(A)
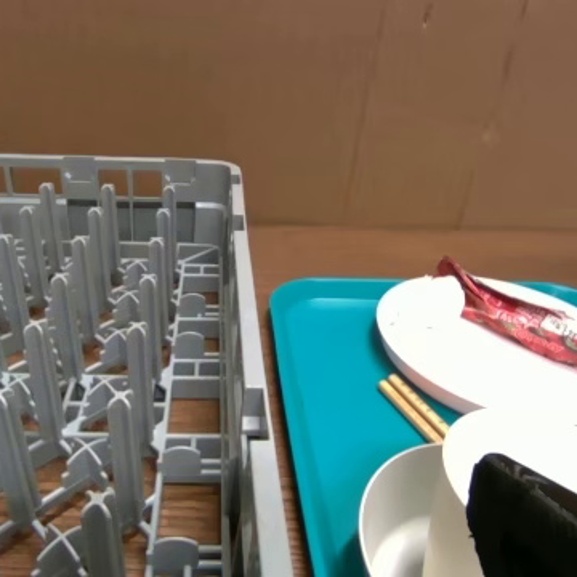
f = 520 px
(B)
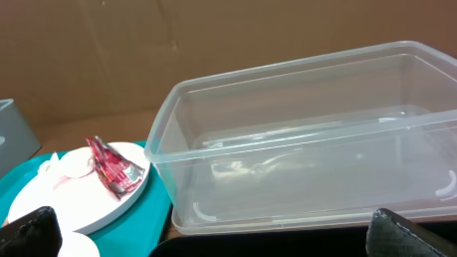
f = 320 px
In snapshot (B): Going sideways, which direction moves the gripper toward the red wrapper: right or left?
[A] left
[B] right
[A] left
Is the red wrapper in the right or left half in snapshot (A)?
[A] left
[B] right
[B] right
